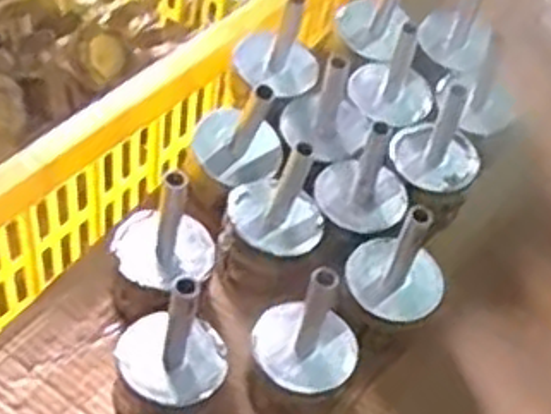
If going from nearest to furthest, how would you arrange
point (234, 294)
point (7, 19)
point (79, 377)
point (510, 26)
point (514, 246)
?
1. point (79, 377)
2. point (234, 294)
3. point (514, 246)
4. point (510, 26)
5. point (7, 19)

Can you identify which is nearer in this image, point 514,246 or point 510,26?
point 514,246

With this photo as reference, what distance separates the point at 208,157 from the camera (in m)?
0.638

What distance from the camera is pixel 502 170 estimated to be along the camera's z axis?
73.1 centimetres

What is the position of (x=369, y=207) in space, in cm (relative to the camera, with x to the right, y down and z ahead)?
(6.3, 0.0, 63.7)

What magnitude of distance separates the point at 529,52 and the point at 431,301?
29.3 centimetres

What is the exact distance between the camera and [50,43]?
1.048m

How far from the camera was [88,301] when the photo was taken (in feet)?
1.951

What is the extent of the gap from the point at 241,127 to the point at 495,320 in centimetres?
21.4

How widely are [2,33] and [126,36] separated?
137 mm

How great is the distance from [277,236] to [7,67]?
469 millimetres

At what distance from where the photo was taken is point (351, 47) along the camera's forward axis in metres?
0.720

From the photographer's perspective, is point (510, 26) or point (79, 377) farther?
point (510, 26)

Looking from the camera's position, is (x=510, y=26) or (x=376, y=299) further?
(x=510, y=26)

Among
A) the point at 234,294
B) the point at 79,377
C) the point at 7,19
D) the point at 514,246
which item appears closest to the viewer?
the point at 79,377

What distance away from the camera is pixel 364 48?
0.731 metres

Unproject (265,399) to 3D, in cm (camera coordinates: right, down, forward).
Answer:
(-0.6, 11.5, 57.0)

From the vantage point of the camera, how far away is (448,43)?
2.409 ft

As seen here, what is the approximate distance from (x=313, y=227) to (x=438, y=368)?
12.0cm

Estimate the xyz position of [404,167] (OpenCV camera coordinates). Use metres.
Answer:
(0.090, -0.027, 0.665)

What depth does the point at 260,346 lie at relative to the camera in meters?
0.549

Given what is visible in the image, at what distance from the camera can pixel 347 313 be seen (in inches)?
23.96

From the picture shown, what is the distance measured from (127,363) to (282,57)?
0.262 m
